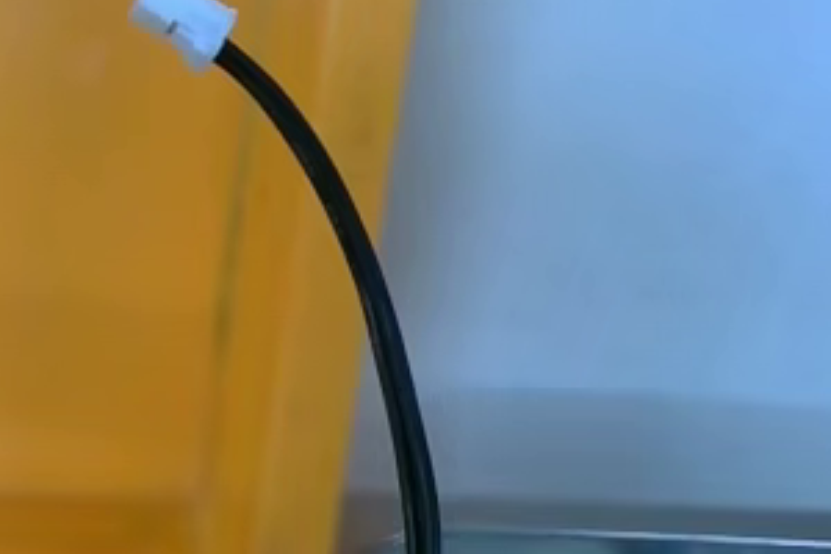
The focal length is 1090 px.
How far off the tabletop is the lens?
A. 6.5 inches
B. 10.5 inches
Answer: B
